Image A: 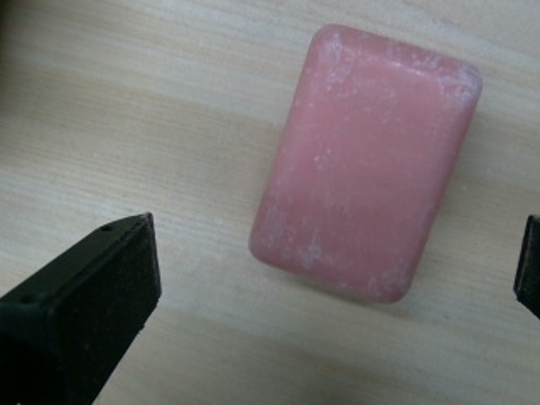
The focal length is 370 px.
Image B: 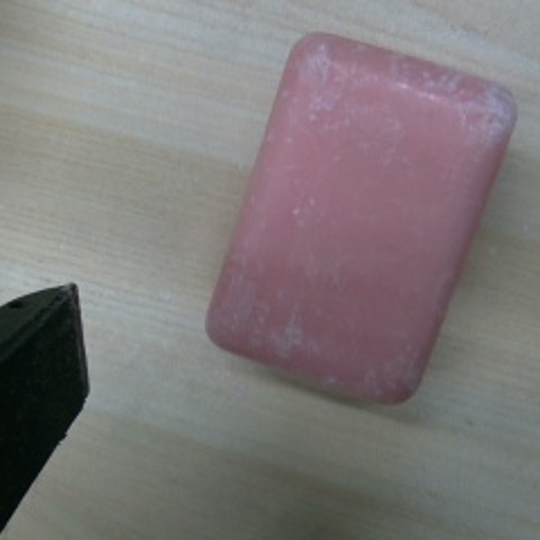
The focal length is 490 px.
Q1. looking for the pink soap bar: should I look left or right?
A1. right

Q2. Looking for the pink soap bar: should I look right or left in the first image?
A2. right

